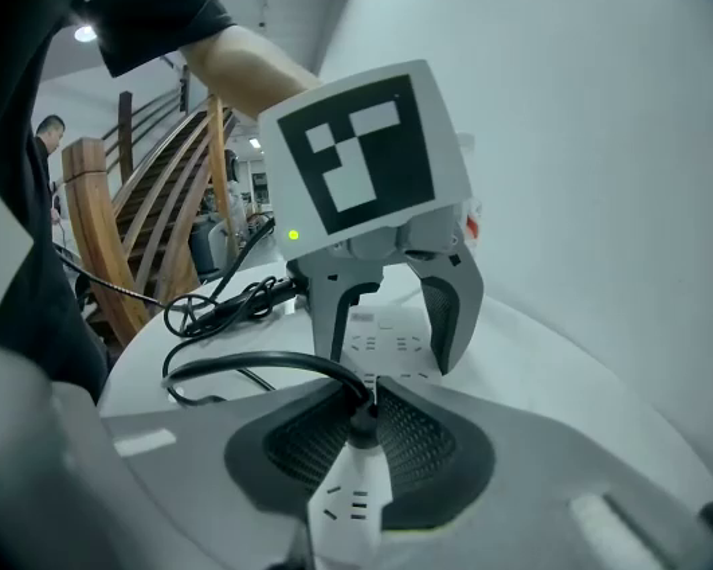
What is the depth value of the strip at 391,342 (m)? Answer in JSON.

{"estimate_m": 0.189}

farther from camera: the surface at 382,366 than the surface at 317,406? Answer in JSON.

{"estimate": true}

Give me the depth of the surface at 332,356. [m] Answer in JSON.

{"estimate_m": 0.154}

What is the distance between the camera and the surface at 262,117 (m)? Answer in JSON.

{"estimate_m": 0.061}

